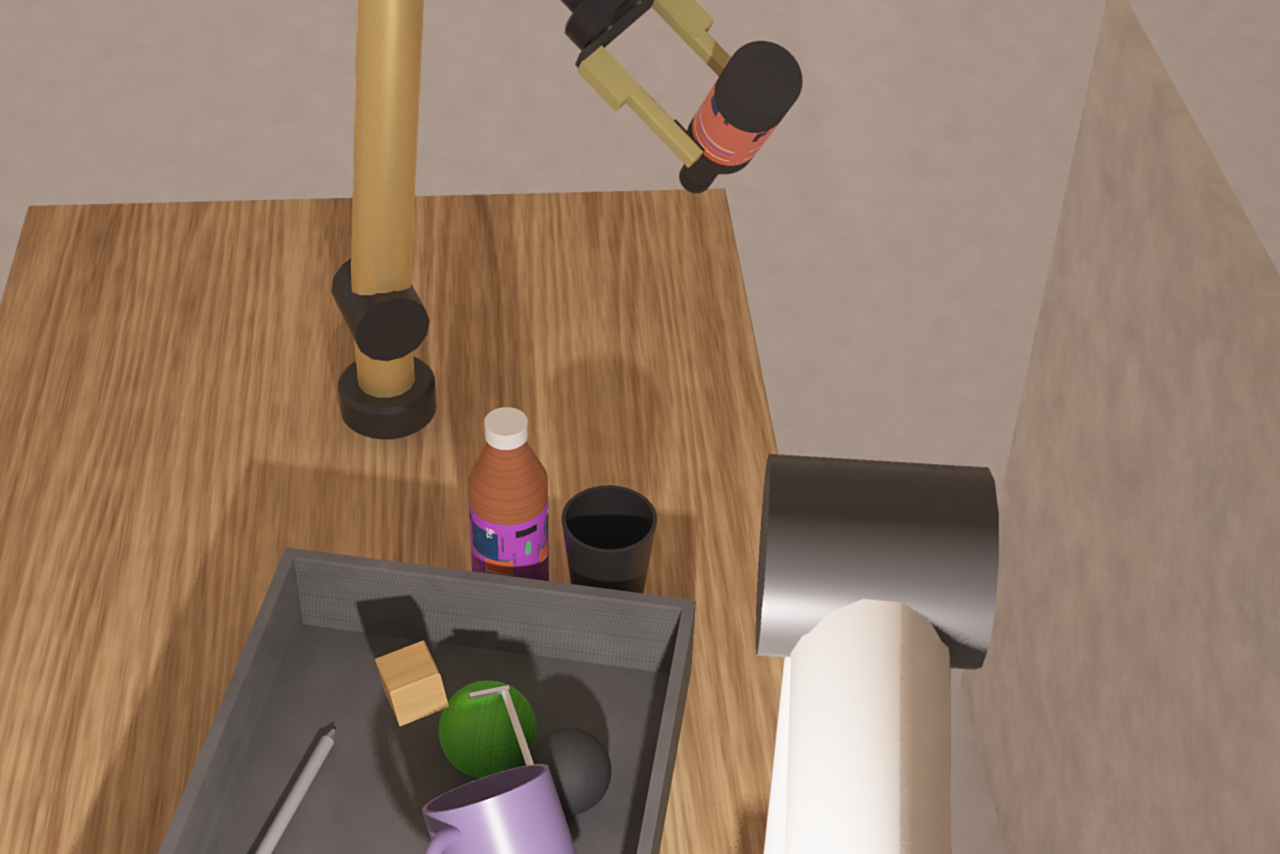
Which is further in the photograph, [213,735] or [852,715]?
[213,735]

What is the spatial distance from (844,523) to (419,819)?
594 mm

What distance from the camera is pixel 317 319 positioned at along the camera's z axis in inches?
65.52

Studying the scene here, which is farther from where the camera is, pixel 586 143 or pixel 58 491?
pixel 586 143

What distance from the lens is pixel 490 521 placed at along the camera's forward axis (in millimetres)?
1323

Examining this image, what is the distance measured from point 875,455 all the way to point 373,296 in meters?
1.370

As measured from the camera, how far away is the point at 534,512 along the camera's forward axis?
132.5 cm

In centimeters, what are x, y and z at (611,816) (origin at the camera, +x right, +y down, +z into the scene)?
(-1.9, 26.5, 126.5)

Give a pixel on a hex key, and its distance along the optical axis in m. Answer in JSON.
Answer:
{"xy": [512, 714], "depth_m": 1.247}

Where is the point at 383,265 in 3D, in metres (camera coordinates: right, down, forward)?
(-0.200, -0.126, 1.447)

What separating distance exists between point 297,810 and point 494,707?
153 mm

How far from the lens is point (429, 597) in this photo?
134.7 cm

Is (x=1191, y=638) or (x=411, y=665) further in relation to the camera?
(x=1191, y=638)

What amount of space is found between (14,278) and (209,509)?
1.226 ft

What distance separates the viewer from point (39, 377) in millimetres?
1595

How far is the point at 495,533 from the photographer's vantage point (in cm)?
132.9

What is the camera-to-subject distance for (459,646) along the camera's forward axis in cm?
137.6

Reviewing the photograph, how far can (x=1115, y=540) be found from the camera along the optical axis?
1.768 m
